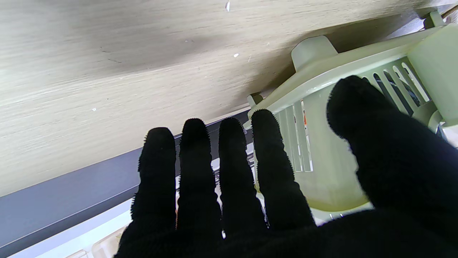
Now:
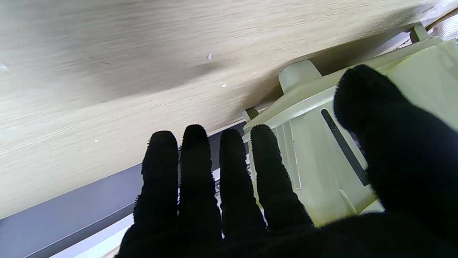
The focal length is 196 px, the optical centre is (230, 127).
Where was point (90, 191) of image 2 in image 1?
[86, 175]
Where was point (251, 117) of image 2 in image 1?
[256, 102]
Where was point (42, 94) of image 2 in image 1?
[33, 25]
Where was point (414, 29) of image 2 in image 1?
[430, 15]
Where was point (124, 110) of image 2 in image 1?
[127, 69]
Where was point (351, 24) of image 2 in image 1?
out of view
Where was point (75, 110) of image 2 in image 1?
[72, 58]
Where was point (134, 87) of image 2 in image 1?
[141, 36]
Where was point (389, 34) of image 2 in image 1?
[406, 17]
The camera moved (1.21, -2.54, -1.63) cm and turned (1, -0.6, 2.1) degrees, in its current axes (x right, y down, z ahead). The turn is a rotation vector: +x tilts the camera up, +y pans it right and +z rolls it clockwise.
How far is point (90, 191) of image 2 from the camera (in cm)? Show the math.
Same point in image 1: (86, 175)
Lens distortion: small
With the camera's turn undone = (86, 175) rotated by (-1, 0.6, -2.1) degrees = (90, 183)
Shift in y = 183 - 191 = -8 px, too small to triangulate
Depth by eye ≈ 53.3 cm
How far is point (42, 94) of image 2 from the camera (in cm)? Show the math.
Same point in image 1: (33, 25)
Lens distortion: too large to triangulate
Depth by eye ≈ 11.1 cm
